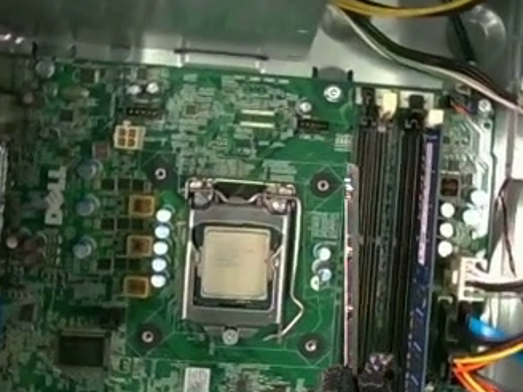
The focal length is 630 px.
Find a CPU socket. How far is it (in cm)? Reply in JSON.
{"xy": [243, 222], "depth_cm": 28.9}
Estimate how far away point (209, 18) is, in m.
0.220
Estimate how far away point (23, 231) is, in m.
0.286
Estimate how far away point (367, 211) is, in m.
0.293
